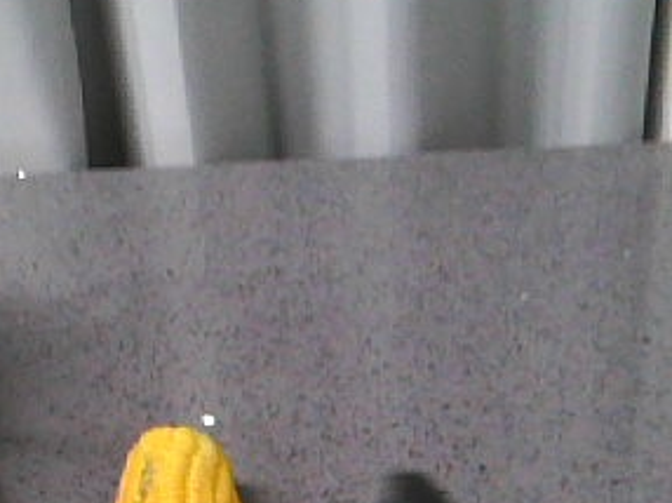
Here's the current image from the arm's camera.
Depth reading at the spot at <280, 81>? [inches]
Looks like 28.4 in.
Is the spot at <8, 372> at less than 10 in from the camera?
no
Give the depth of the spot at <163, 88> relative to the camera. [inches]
Roughly 26.9 in from the viewpoint.
